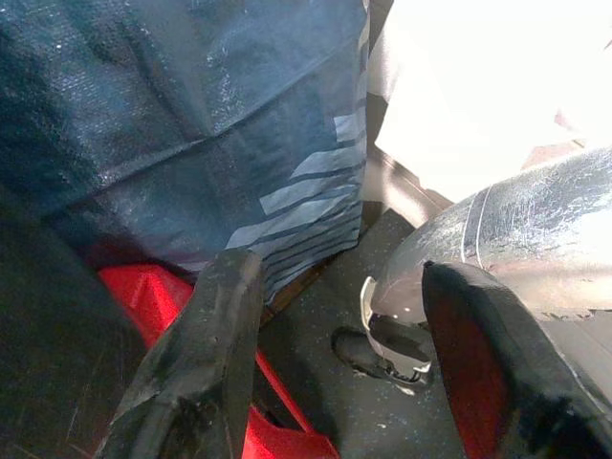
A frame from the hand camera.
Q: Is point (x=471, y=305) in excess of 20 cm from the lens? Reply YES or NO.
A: NO
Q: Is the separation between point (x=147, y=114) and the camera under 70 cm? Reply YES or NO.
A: YES
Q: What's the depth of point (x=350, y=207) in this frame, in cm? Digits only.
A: 68.4
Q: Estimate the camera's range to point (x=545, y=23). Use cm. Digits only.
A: 39.0
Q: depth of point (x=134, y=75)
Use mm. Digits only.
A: 262
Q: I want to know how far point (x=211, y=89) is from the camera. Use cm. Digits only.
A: 30.8
